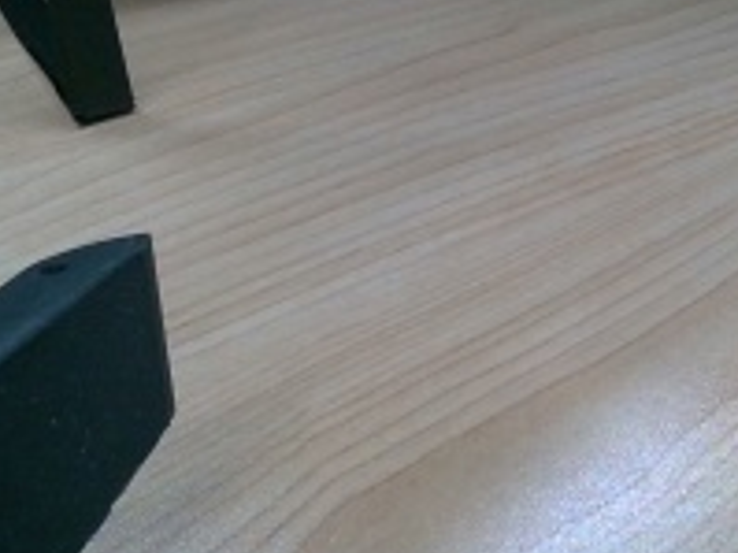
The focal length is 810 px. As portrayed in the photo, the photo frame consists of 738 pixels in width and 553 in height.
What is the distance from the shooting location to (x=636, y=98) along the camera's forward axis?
0.275 metres

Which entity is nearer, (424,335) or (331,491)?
(331,491)

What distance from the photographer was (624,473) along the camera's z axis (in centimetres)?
16.1

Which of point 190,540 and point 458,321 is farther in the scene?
point 458,321

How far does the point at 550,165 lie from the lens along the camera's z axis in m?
0.245

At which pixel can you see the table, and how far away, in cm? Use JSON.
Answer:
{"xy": [580, 194], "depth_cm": 23.3}

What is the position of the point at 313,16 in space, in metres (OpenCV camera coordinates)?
(-0.023, -0.110, 0.338)

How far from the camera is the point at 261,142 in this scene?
10.36 inches

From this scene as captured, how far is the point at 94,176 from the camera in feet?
0.834

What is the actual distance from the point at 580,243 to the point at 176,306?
4.20 inches

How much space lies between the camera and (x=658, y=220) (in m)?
0.222

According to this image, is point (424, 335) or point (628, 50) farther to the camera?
point (628, 50)

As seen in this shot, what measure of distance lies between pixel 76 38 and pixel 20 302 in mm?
204

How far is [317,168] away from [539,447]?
119 millimetres

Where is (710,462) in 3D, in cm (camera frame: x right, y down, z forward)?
(7.0, 3.8, 16.1)

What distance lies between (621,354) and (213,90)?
17.8 cm

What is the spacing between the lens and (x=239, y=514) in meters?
0.162

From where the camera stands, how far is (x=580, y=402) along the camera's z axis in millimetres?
175
